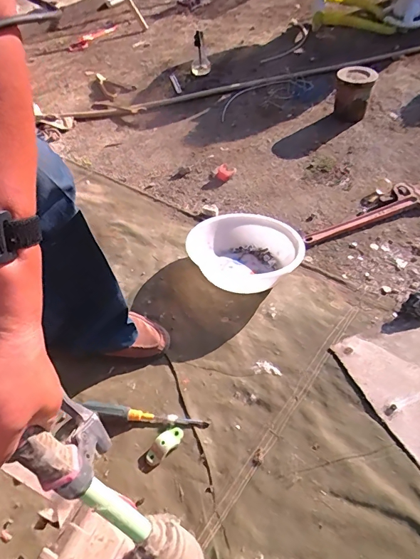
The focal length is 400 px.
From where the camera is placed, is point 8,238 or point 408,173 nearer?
point 8,238

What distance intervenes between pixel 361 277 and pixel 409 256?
12.1 centimetres

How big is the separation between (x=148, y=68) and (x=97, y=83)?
0.956 feet

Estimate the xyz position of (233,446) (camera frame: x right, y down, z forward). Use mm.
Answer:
(40, 277, 663)

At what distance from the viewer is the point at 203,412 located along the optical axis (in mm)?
705

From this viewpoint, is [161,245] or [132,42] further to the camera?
[132,42]

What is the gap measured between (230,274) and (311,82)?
111.4cm

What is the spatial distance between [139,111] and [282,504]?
1477 millimetres

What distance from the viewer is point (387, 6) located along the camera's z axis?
2.08 meters

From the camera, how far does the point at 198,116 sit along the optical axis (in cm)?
155.5

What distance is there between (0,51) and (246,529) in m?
0.63

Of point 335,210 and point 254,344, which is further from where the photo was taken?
point 335,210

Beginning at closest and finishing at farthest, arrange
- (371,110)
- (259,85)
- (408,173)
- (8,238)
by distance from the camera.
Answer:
(8,238) < (408,173) < (371,110) < (259,85)

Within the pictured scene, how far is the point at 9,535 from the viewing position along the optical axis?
0.60 m

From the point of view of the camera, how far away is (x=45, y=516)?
1.846 ft

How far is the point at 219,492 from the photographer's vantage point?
617 mm

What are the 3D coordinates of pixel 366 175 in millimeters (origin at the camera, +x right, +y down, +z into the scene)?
(449, -298, 1145)

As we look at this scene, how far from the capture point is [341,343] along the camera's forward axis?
0.77 m

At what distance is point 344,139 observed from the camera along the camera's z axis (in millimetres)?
1335

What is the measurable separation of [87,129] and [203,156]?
514 millimetres

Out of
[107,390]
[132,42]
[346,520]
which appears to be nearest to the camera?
[346,520]

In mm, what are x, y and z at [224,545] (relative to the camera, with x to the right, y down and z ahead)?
(21, 375, 565)

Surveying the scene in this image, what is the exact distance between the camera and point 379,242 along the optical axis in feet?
3.14
